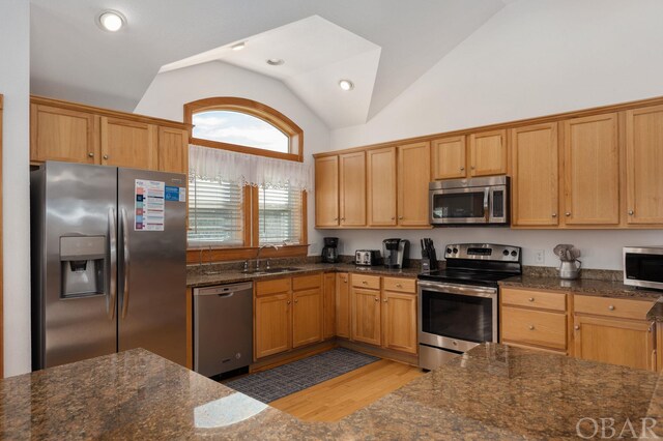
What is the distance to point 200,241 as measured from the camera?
166 inches

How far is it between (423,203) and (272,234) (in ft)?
5.93

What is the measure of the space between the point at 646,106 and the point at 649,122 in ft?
0.41

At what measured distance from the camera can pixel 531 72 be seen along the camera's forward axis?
12.7 ft

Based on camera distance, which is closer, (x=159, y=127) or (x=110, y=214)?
(x=110, y=214)

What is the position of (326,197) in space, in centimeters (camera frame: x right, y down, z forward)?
(-6, -30, 525)

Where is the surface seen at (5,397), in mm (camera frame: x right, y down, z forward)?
(-915, 496, 1150)

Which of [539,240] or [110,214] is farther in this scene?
[539,240]

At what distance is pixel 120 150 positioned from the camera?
3.23m

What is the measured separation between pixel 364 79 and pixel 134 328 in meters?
3.30

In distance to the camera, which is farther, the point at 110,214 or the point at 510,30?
the point at 510,30

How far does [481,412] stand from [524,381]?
0.28 meters

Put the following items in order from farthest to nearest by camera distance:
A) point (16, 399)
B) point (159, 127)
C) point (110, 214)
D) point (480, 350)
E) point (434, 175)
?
point (434, 175), point (159, 127), point (110, 214), point (480, 350), point (16, 399)

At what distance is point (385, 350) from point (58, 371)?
342 cm

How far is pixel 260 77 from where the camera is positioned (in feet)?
15.7

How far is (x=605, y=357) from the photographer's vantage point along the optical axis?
2961mm

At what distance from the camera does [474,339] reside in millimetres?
3602

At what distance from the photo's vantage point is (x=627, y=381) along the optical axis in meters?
1.18

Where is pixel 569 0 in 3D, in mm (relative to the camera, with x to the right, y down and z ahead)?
(2138, -1980, 3684)

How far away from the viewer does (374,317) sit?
4.35 meters

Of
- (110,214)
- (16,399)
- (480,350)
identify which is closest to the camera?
(16,399)

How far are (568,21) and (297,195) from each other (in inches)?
131

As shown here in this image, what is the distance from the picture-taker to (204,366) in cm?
353
